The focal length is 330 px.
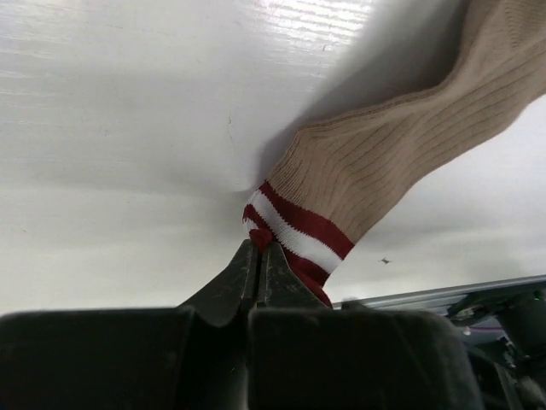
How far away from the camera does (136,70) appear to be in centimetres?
10.1

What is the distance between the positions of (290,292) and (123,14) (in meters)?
0.086

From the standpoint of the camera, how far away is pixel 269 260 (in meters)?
0.113

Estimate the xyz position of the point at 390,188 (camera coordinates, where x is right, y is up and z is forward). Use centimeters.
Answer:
(5.6, 1.1, 16.4)

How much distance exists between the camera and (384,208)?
171 mm

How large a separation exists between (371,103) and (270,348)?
122 mm

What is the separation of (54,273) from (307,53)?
0.533ft

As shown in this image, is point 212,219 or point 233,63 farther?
point 212,219

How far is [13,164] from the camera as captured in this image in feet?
0.378

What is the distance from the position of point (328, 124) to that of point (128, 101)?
0.073 m

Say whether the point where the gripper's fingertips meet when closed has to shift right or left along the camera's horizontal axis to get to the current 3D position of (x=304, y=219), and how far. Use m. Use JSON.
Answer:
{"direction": "right", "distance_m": 0.019}

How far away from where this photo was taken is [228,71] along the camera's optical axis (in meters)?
0.108

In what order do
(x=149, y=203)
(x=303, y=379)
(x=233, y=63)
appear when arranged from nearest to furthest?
1. (x=303, y=379)
2. (x=233, y=63)
3. (x=149, y=203)

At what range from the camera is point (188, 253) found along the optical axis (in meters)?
0.185

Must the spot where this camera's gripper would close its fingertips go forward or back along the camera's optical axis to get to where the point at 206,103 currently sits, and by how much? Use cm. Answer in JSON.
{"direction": "back", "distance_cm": 3.4}

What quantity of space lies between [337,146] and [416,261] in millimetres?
177

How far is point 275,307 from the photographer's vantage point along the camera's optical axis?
7.6cm

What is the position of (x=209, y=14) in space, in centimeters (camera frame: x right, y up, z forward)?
(-1.9, 5.5, 9.3)

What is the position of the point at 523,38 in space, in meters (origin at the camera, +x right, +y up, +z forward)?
(0.088, 0.061, 0.117)

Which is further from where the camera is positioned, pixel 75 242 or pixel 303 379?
pixel 75 242

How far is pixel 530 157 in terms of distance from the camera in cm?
19.2

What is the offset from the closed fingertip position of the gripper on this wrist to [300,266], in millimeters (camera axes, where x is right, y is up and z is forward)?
(18, -11, 10)

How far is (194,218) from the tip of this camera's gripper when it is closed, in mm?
38

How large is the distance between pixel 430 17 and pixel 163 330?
4.90 inches

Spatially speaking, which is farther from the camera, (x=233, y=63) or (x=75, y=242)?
(x=75, y=242)

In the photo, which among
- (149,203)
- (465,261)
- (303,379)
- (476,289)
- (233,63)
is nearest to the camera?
(303,379)

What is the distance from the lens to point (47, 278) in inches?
6.81
